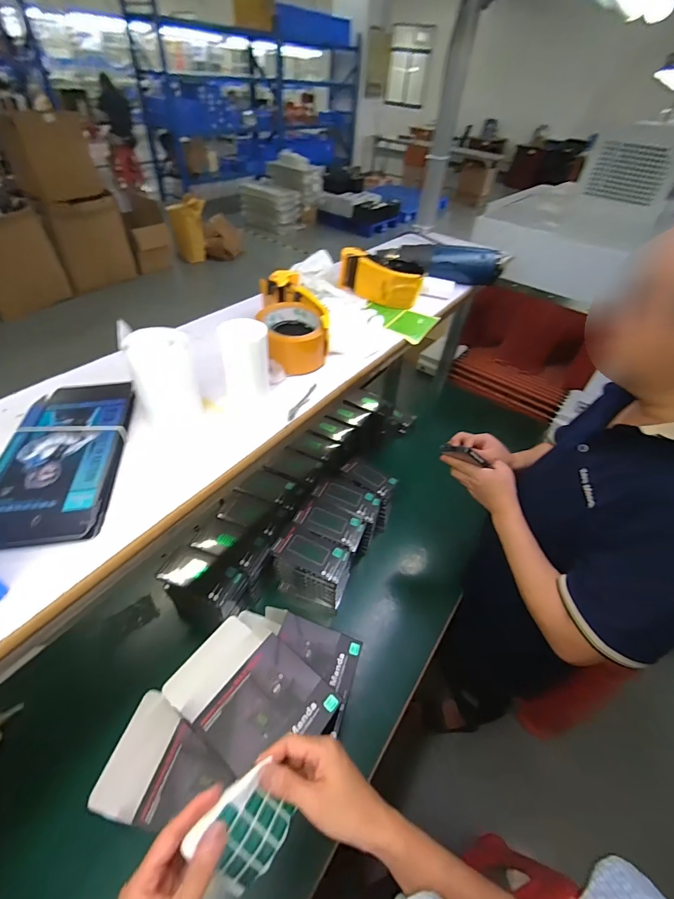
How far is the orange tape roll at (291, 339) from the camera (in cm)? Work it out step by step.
Edges: (283, 303), (307, 374)
True span parallel to the image plane ≈ 11.4 cm
Span in pixels = √((307 − 283)² + (374 − 303)²) = 75 px
Focal length ≈ 380 px
Distance from the camera = focal length × true span ÷ span in pixels = 380 × 11.4 ÷ 75 = 57.8 cm
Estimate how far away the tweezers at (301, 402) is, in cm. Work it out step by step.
Edges: (316, 383), (287, 421)
True span parallel to the image plane ≈ 6.6 cm
Span in pixels = √((316 − 287)² + (421 − 383)²) = 48 px
Distance from the camera = focal length × true span ÷ span in pixels = 380 × 6.6 ÷ 48 = 52.2 cm
